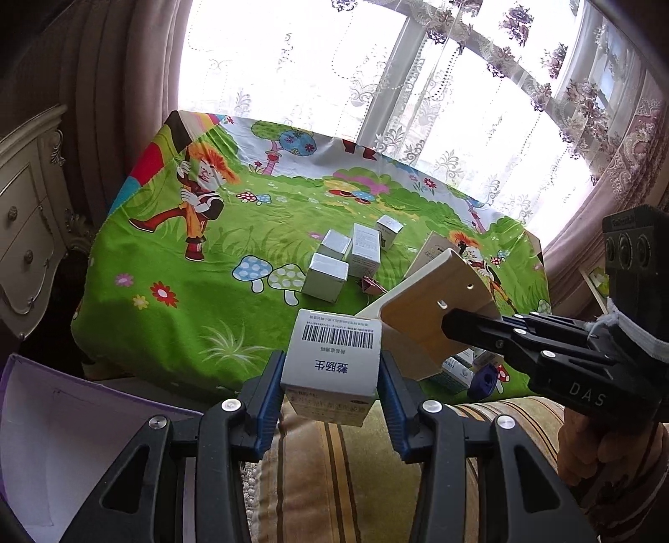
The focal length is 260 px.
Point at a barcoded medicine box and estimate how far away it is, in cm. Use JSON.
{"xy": [335, 355], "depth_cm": 10.5}
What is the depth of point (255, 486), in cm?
13.5
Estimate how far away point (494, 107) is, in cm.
52.0
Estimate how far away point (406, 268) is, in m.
0.41
